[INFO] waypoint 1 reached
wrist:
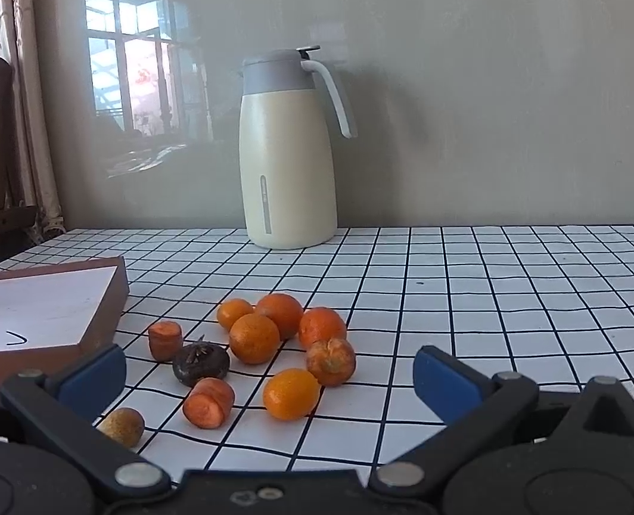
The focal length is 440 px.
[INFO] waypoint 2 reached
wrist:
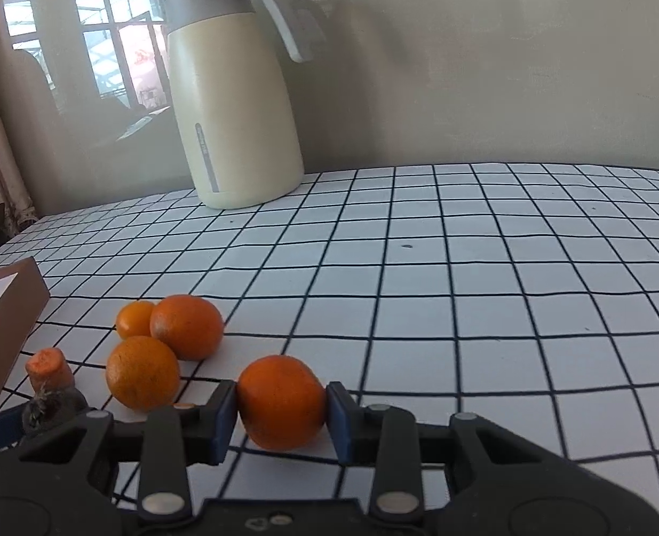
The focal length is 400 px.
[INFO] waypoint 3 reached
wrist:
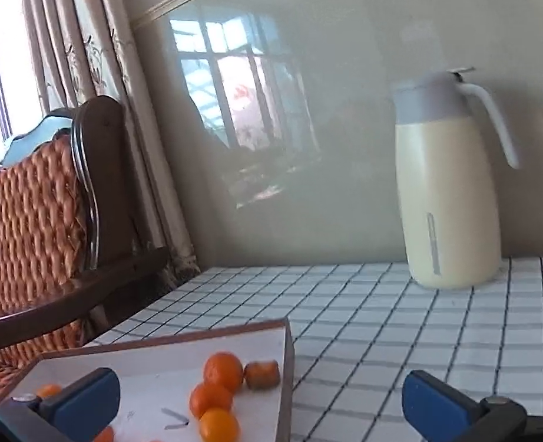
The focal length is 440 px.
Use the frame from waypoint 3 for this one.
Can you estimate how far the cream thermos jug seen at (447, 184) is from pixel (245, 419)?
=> 350 millimeters.
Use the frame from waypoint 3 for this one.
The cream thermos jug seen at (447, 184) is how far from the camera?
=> 500 millimeters.
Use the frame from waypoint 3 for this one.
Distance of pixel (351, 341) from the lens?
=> 470 millimeters.
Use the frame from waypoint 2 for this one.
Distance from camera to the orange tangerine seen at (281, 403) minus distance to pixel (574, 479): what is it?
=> 65 millimeters.
